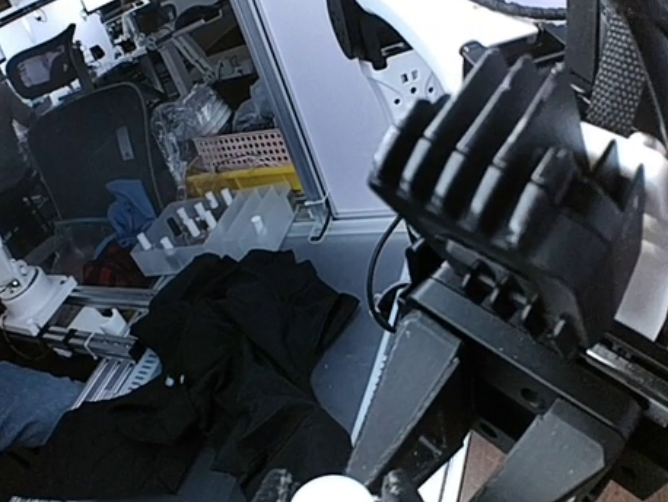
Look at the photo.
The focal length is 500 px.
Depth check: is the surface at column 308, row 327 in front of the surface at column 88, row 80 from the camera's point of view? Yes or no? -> Yes.
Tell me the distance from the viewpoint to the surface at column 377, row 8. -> Approximately 32.6 cm.
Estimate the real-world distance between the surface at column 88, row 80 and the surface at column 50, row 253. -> It's about 54.0 cm.
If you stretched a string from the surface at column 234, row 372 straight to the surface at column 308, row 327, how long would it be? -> approx 11.1 cm
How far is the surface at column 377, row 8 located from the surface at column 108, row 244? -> Somewhere around 120.8 cm.
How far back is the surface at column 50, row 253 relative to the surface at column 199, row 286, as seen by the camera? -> Roughly 61.7 cm farther from the camera.
